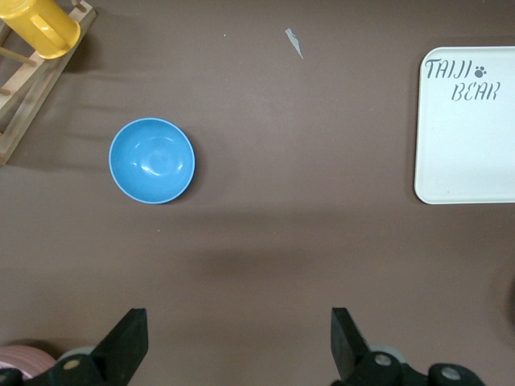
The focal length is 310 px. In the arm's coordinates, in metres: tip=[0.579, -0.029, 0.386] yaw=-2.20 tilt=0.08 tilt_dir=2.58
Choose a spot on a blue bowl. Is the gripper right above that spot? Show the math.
Blue bowl: at (150, 153)
Spot straight below the gripper: (253, 195)
Error right in the image ≈ -0.168 m
Error up in the image ≈ 0.077 m
Image right, in the arm's axes = (cos(yaw), sin(yaw)) = (cos(-2.20), sin(-2.20)) = (-0.589, -0.808)
Image up, in the arm's axes = (-sin(yaw), cos(yaw)) = (0.808, -0.589)
Move = error right * image right + error up * image up = -0.168 * (-0.589, -0.808) + 0.077 * (0.808, -0.589) = (0.161, 0.090) m
Target = tip + move = (0.579, -0.029) + (0.161, 0.090) = (0.740, 0.061) m
Distance to move = sqrt(0.161^2 + 0.090^2) = 0.184 m
Lined up (within 0.02 m)? 0.184 >= 0.02, so no
